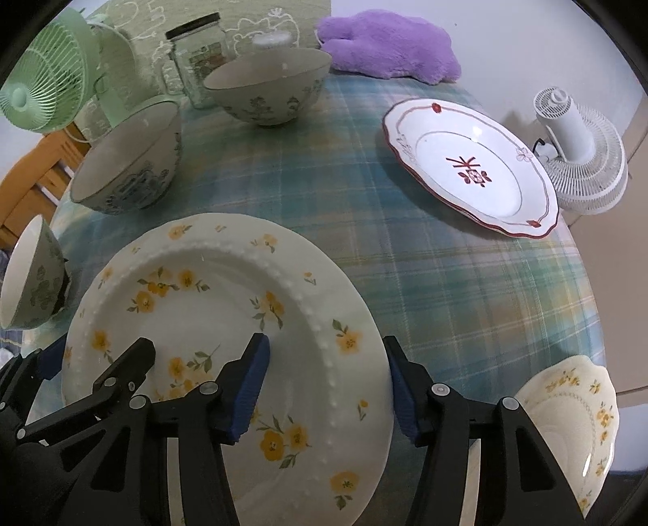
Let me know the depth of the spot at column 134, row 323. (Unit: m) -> around 0.127 metres
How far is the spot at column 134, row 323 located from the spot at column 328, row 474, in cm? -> around 14.3 centimetres
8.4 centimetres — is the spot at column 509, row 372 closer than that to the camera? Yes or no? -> no
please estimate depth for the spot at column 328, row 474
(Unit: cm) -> around 7.9 centimetres
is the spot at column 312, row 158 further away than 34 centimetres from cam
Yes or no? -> no
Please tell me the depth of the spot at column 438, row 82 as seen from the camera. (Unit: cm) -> around 26.8 centimetres
